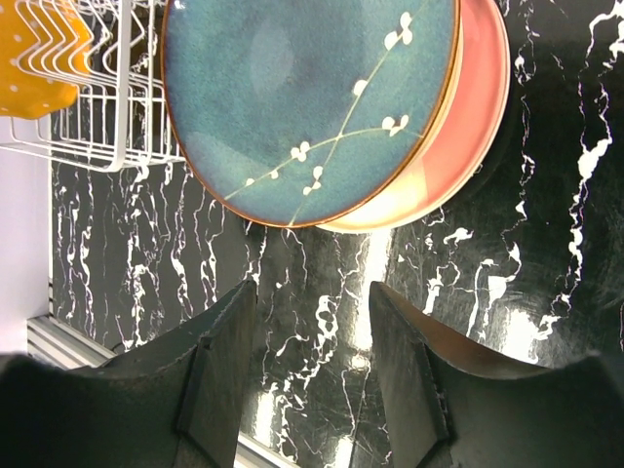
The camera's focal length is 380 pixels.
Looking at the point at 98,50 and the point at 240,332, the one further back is the point at 98,50.
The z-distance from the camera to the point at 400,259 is 333 mm.
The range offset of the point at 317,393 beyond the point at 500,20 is 159 mm.
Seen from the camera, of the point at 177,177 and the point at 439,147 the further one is the point at 177,177.
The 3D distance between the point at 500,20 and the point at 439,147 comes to 84 mm.
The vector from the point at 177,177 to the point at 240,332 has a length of 393 mm.
